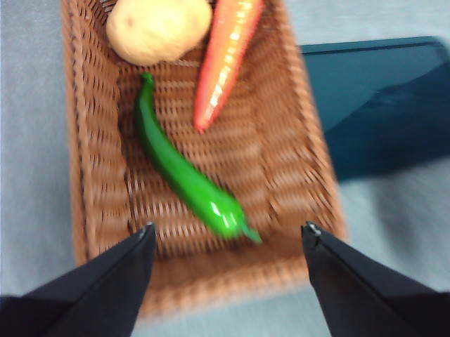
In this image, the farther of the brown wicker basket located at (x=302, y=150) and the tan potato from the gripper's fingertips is the tan potato.
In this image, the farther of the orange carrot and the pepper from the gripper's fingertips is the orange carrot.
